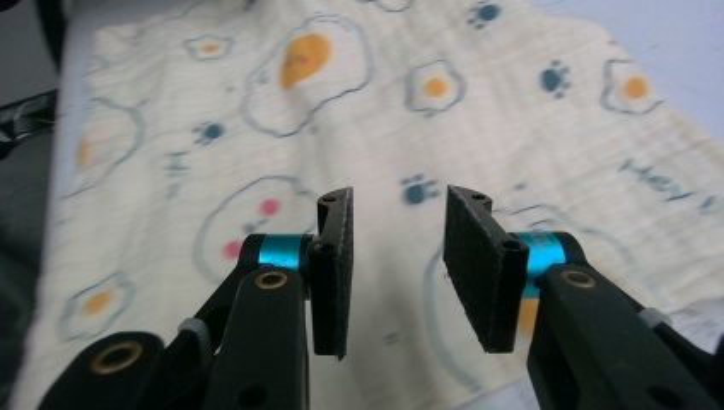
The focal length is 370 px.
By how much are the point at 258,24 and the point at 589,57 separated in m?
0.20

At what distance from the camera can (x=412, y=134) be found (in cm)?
17.8

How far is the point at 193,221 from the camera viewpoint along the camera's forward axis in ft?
0.54

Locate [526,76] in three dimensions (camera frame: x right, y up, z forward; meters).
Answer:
(0.085, 0.066, 0.191)

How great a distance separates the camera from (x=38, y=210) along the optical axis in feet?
0.98

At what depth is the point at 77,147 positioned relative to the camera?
20.4 centimetres

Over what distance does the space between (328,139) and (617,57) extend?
155mm

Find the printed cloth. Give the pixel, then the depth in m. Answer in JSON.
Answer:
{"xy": [342, 110], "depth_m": 0.193}

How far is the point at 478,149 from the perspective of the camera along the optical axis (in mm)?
168

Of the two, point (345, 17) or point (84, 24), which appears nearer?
point (345, 17)

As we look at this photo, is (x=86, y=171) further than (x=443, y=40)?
No

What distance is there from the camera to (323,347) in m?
0.08

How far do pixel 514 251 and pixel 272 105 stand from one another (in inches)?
6.53

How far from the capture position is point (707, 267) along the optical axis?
12.7 centimetres

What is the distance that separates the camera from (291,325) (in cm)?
5.8

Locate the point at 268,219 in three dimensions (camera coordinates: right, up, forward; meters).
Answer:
(-0.040, -0.006, 0.160)

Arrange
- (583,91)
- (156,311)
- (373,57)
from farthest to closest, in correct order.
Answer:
1. (373,57)
2. (583,91)
3. (156,311)

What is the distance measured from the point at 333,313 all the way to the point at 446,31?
20.0cm
